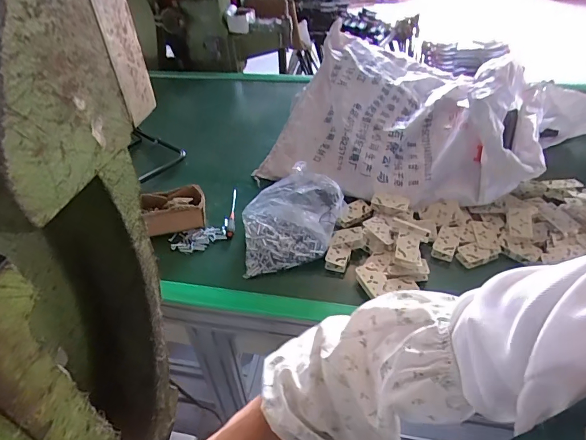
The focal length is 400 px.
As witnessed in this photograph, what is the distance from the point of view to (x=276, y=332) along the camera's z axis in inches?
29.85

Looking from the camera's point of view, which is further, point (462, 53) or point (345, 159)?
point (462, 53)

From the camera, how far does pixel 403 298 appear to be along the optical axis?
1.196 feet

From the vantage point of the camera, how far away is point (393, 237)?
801mm

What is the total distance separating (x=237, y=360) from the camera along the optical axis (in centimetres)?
89.3

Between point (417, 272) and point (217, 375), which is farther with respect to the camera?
point (217, 375)

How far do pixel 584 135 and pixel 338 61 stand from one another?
2.365 feet

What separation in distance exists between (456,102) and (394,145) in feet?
0.871

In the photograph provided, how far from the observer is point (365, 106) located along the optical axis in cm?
98.5

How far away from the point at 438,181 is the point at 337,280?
1.135ft

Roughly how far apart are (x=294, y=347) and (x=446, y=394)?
0.175 metres

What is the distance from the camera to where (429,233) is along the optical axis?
80.3 centimetres

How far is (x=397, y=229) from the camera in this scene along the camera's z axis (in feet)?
2.649

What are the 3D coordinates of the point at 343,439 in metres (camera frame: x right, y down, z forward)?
(0.048, 0.209, 0.377)

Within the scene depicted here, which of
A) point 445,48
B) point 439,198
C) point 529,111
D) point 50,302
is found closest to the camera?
point 50,302

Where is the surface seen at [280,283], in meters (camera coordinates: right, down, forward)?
(-0.024, 0.124, 0.772)

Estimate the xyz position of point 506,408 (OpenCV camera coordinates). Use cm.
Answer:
(14.5, 12.8, 26.8)

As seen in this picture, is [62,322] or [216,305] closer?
[62,322]

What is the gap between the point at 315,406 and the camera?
36.5 cm

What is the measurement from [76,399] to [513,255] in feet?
2.708

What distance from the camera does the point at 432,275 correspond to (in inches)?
31.35

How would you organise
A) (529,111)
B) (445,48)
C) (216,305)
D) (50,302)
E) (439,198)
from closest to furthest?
(50,302) → (216,305) → (439,198) → (529,111) → (445,48)

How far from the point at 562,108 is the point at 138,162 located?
49.29 inches
